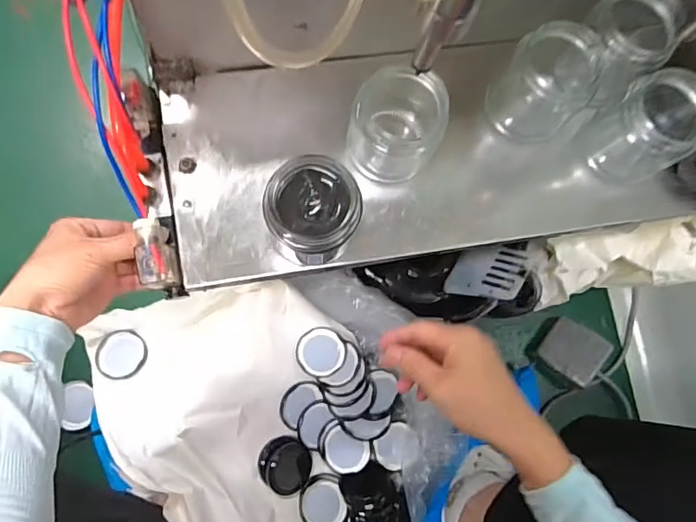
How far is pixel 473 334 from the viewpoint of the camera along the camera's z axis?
13.70 inches

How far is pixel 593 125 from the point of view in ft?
1.338

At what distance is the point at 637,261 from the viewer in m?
0.619

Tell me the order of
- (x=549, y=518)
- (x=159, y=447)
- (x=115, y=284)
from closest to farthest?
(x=549, y=518) → (x=115, y=284) → (x=159, y=447)

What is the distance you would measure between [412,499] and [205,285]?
1.296ft

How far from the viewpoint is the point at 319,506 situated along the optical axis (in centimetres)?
60.7

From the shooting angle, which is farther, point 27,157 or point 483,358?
point 27,157

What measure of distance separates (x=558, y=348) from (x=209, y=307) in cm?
47.8

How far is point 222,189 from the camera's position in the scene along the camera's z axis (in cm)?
38.1

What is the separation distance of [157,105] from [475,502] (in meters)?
0.528

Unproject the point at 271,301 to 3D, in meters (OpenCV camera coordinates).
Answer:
(-0.093, 0.050, 0.582)

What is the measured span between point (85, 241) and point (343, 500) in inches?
18.30

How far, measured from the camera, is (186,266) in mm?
366

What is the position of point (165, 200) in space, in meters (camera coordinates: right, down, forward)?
(-0.142, -0.046, 0.376)

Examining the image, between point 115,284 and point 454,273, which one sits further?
point 454,273

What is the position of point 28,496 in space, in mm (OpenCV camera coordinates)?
(-178, 131, 256)

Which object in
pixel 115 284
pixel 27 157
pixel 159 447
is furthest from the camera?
pixel 27 157

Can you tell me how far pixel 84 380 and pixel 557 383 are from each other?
0.654 m

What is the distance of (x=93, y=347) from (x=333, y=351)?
1.063 ft

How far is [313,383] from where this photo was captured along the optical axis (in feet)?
2.087

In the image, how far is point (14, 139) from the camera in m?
0.668

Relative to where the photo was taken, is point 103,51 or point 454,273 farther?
point 454,273

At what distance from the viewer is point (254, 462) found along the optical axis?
589 mm
